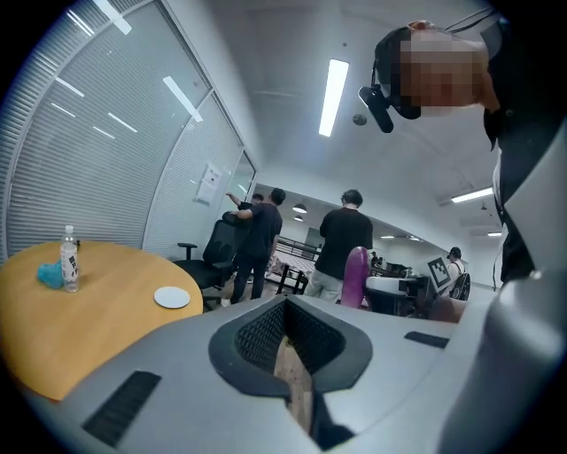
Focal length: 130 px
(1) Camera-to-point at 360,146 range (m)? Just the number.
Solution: 2.38
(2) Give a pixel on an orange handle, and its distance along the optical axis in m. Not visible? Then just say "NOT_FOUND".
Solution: NOT_FOUND
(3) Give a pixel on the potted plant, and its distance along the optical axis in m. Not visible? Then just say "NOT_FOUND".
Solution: NOT_FOUND
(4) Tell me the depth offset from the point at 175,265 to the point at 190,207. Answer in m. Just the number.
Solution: 0.66
